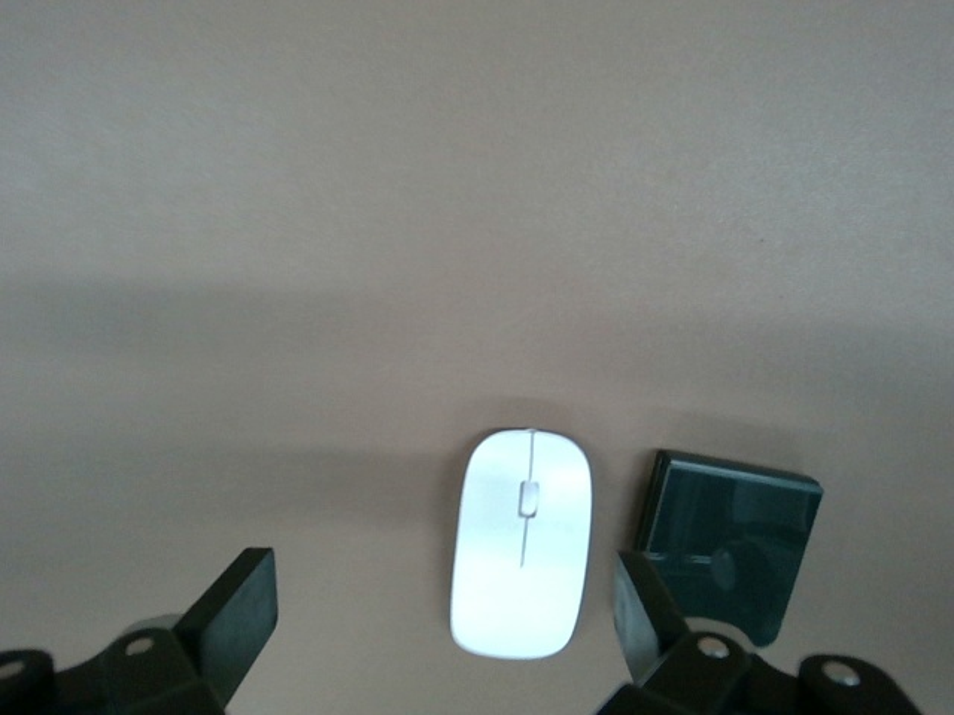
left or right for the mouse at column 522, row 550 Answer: right
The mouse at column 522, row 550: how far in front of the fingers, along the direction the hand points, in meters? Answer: 0.086
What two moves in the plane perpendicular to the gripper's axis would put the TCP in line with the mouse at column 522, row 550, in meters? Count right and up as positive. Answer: 0.028, -0.027
